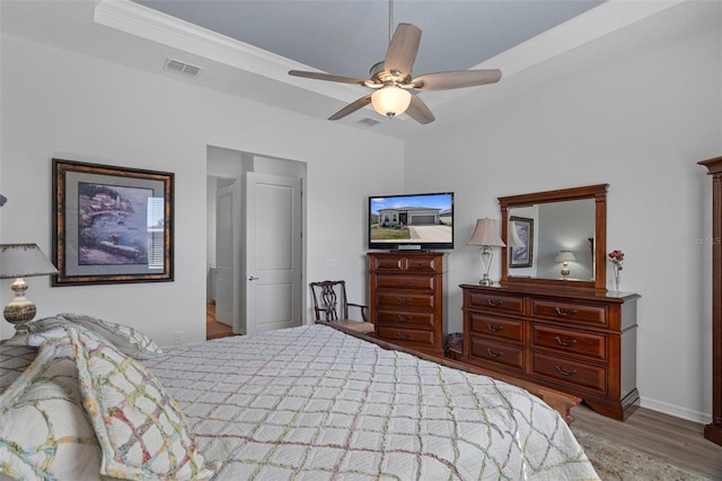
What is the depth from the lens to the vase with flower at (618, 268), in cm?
326.0
